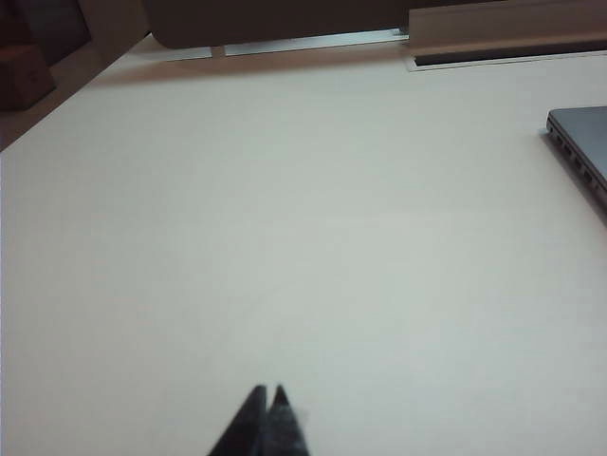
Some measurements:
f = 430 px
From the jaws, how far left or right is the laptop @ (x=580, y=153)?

right by 22.4 centimetres

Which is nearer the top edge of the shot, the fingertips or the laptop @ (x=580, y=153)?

the laptop @ (x=580, y=153)

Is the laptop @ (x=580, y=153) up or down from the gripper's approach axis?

down

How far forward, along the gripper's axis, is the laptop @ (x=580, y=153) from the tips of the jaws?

27.3 centimetres

